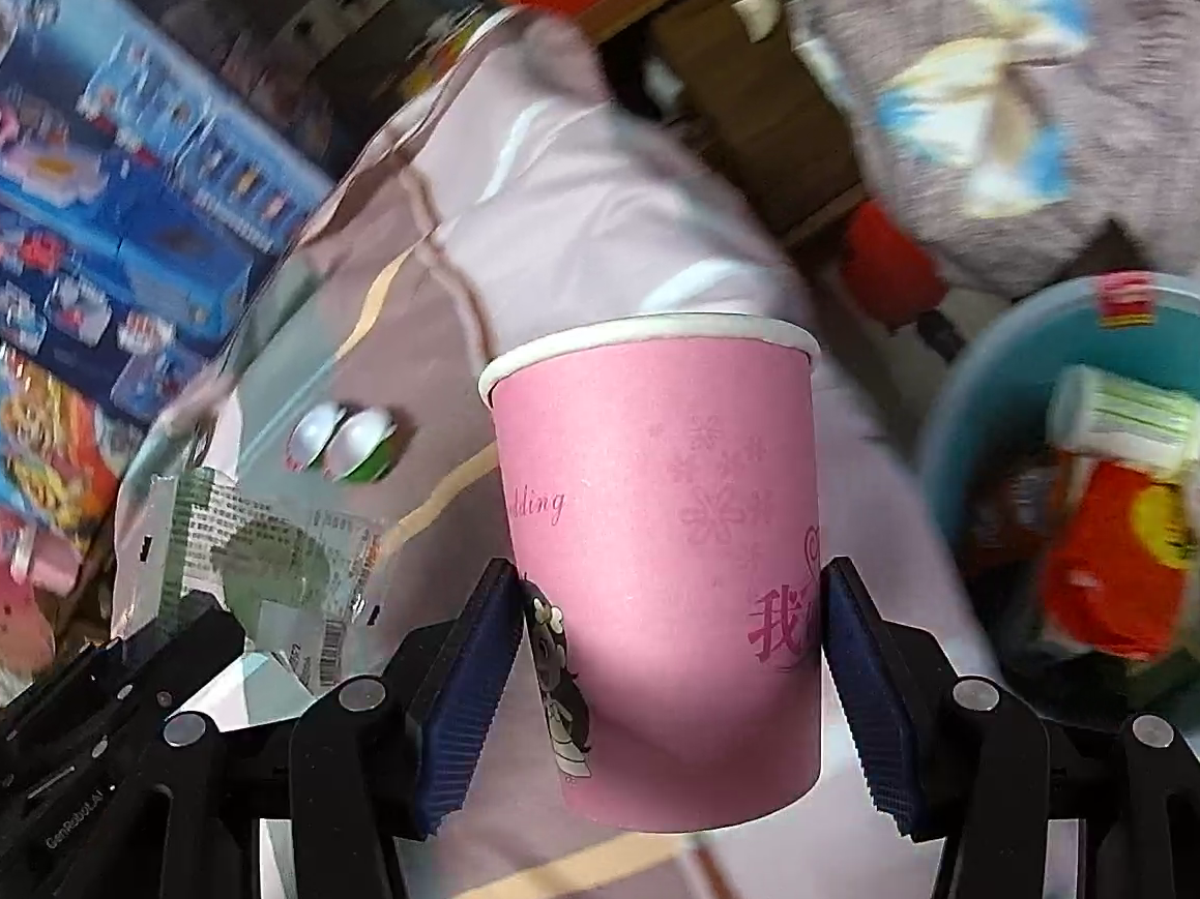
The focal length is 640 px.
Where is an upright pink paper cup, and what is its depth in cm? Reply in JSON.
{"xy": [671, 556], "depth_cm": 9.4}
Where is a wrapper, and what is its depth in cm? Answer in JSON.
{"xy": [257, 556], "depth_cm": 19.0}
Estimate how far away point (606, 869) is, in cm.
19.9
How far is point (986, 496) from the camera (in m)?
0.343
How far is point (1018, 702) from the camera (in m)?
0.069
